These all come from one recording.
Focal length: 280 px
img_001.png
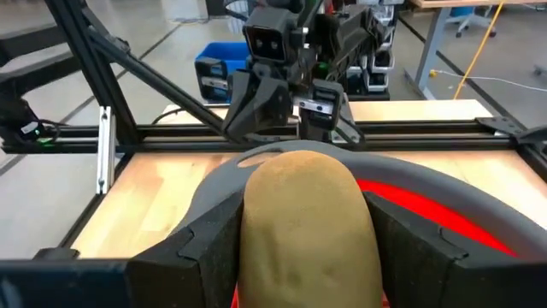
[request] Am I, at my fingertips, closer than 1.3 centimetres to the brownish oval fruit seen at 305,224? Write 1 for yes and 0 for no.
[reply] 0
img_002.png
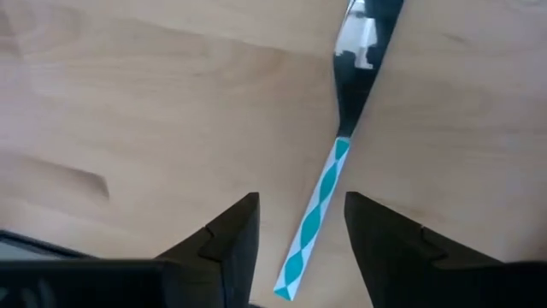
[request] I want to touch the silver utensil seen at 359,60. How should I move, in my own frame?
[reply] 2.2 centimetres right / 5.3 centimetres up / 1.6 centimetres forward
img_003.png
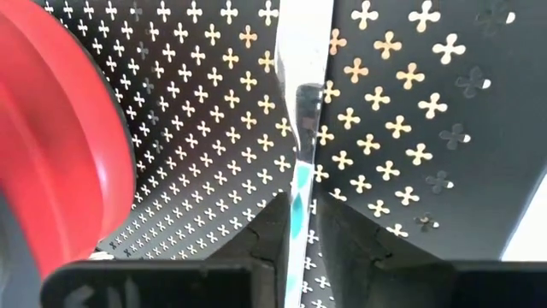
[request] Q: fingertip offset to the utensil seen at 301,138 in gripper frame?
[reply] 0.1 centimetres left / 2.6 centimetres up / 0.3 centimetres forward
